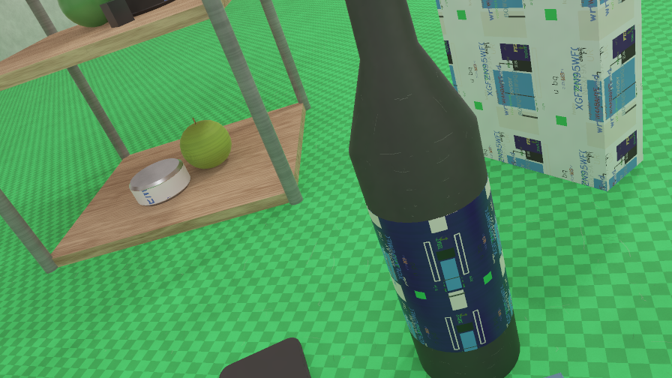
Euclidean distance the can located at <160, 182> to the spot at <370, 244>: 35.2 centimeters
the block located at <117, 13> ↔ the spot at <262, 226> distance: 30.6 centimeters
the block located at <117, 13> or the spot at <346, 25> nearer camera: the block located at <117, 13>
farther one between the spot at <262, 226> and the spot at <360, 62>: the spot at <262, 226>
